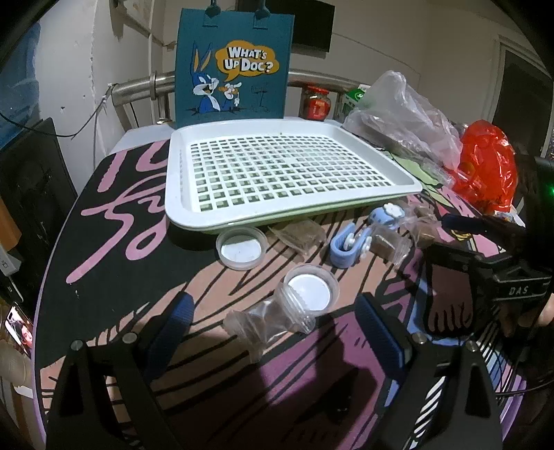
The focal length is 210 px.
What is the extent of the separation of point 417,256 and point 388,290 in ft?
0.231

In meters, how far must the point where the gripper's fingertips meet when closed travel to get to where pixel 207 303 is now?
0.051

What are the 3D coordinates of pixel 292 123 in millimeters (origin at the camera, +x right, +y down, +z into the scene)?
(35, -215, 373)

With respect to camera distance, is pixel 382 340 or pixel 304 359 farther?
pixel 304 359

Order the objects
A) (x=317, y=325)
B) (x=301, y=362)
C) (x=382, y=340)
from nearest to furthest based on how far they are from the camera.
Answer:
(x=382, y=340) → (x=301, y=362) → (x=317, y=325)

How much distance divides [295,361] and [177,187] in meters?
0.170

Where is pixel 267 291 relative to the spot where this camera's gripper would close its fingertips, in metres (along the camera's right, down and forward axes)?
(-0.005, 0.008, 0.023)

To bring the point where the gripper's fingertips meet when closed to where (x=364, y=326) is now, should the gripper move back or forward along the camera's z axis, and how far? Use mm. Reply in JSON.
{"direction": "back", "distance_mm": 33}

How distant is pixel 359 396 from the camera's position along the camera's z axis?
0.323 ft

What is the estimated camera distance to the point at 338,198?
18.5cm

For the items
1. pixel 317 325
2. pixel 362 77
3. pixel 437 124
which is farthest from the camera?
pixel 362 77

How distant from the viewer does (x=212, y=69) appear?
350 mm

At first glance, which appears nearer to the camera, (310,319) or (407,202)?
(310,319)

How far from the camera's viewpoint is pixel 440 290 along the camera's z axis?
16.2cm

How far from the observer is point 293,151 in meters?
0.319

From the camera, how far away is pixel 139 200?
0.706 ft

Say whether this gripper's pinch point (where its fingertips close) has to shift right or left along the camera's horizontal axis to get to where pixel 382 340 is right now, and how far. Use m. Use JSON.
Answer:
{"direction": "right", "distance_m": 0.047}

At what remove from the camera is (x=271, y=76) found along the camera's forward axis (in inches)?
15.75

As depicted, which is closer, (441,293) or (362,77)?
(441,293)

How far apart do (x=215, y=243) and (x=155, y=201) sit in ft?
0.336

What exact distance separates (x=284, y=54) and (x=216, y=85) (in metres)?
0.177

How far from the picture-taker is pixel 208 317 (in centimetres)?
13.3

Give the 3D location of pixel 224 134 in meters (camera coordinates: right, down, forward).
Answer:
(-0.086, -0.174, 0.336)

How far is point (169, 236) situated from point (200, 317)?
3.45 inches

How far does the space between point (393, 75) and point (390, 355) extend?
53.9 cm

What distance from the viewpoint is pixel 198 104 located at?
391 mm

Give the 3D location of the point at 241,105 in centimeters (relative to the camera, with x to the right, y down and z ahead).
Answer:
(-7.7, -30.1, 43.0)
